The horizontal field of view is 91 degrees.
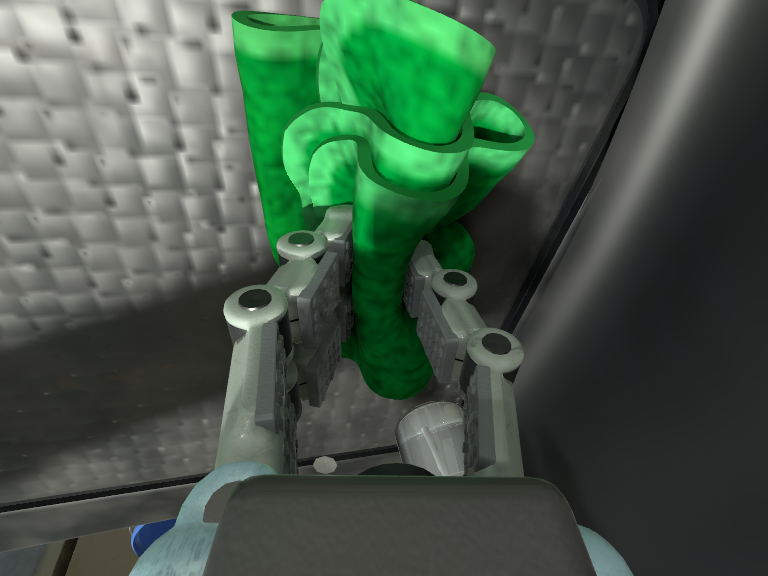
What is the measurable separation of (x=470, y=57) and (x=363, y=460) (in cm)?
26.1

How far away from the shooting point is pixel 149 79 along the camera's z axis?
0.115 metres

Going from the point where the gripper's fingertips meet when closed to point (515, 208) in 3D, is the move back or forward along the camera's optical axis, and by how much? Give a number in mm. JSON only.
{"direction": "forward", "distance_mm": 28}

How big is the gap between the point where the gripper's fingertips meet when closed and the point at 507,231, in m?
0.072

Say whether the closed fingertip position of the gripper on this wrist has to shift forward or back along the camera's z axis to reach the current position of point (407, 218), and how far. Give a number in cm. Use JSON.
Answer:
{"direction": "back", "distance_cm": 4.2}

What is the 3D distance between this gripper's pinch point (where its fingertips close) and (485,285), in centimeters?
7.6

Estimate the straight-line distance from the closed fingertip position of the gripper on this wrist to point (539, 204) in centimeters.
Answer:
8.5

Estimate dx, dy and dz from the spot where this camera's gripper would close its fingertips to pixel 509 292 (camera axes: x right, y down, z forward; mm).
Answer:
(69, 10, 59)

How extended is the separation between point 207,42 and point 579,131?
141mm

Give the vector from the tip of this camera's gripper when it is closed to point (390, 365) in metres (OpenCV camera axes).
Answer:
(0.004, 0.037, 0.001)

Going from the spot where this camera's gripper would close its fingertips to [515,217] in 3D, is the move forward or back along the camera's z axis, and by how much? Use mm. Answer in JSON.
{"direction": "forward", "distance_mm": 31}

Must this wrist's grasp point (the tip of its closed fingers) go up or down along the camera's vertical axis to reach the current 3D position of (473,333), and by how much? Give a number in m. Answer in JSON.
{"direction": "down", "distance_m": 0.020}

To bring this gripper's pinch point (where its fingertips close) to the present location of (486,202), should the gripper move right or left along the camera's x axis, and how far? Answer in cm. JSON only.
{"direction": "right", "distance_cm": 4.7}

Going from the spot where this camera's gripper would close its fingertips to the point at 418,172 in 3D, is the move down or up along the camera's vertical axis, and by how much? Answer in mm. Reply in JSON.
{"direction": "up", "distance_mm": 23}

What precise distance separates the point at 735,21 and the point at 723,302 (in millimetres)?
102

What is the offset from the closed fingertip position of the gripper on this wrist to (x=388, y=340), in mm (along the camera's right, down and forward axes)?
(3, 26, -9)

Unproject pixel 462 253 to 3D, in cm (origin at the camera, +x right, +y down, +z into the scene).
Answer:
(3.2, -1.4, 15.5)

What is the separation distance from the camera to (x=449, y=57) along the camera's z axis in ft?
0.292

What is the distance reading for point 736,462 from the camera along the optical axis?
0.151 metres

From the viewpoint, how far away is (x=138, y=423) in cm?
20.3
